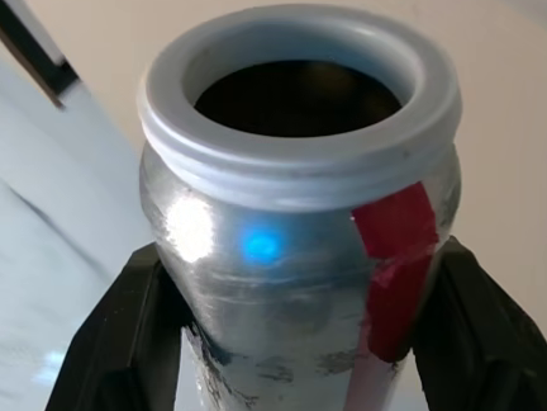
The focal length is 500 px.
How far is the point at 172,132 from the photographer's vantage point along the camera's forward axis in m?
0.071

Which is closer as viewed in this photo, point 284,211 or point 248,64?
point 284,211

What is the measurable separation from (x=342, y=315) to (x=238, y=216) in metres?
0.025

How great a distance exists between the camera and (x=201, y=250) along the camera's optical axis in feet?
0.254

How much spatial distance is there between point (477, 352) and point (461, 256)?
0.024 meters

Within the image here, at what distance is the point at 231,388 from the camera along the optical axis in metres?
0.101

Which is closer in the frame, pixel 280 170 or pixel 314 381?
pixel 280 170

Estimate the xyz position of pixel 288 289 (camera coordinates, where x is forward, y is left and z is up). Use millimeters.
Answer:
(77, -2, -13)

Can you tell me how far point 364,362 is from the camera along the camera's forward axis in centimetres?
9.3

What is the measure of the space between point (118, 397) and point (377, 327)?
0.045 meters

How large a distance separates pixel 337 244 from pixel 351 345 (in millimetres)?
25

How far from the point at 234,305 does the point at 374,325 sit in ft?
0.080

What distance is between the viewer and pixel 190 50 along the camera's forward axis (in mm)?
87

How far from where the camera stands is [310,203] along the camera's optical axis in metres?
0.069

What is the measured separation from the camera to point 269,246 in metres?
0.073

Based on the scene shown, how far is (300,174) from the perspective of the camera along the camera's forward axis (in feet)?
0.218

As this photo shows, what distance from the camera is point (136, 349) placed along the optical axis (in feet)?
0.261

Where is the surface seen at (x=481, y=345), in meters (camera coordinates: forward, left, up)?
(0.079, -0.033, -0.022)

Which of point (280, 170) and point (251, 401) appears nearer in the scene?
point (280, 170)

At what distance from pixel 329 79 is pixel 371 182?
35mm

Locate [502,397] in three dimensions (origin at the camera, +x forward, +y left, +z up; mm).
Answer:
(78, -36, -30)
